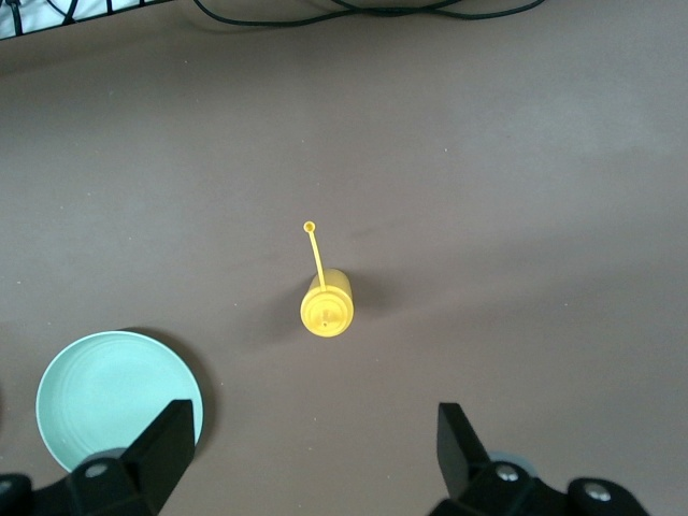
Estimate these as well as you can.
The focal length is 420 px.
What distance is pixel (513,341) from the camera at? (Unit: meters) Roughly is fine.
Looks like 0.52 meters.
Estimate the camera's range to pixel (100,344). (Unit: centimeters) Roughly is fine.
Pixel (100,344) sits about 50 centimeters away.
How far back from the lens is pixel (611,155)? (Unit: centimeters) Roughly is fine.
Roughly 51 centimeters from the viewpoint.
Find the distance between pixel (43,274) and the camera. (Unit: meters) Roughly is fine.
The camera is 0.51 meters from pixel (43,274).
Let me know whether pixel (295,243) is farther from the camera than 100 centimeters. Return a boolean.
false
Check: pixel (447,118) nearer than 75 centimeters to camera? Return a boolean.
true
